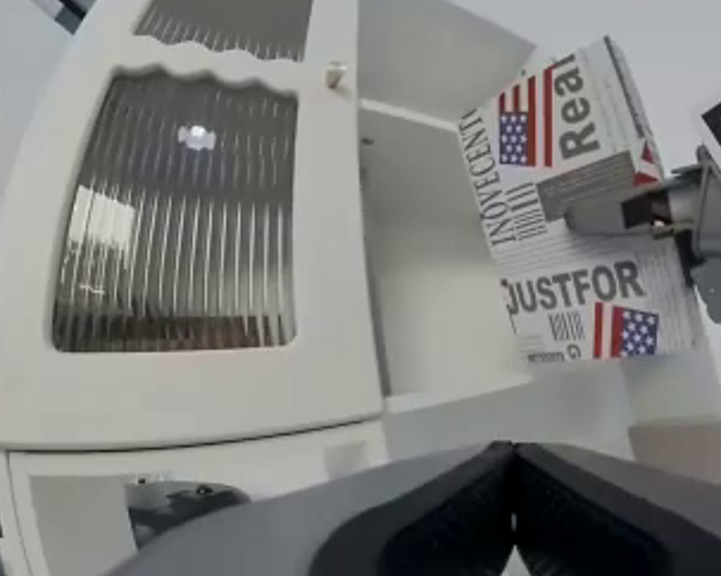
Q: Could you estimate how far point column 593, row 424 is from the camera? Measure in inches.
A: Roughly 27.2 in.
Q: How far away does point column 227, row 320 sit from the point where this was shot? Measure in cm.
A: Depth: 28.4 cm.
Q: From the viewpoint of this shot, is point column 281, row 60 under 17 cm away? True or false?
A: False.
